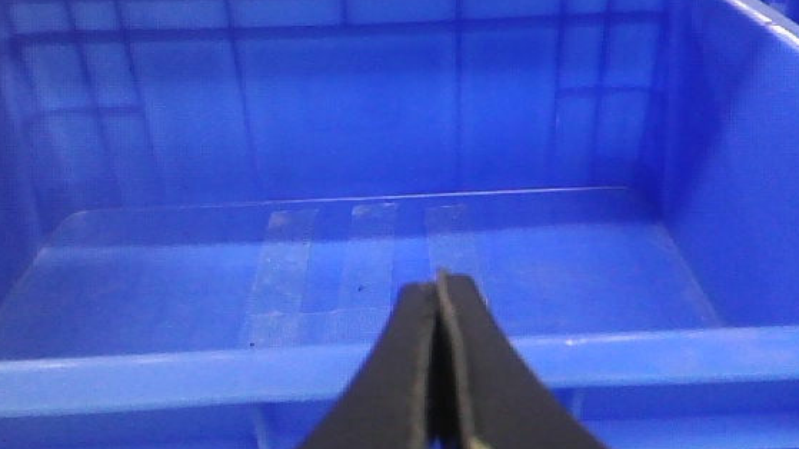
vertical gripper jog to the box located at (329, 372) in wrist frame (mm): 21 down
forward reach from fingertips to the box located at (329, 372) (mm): 17
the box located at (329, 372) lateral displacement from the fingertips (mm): 21 to the left
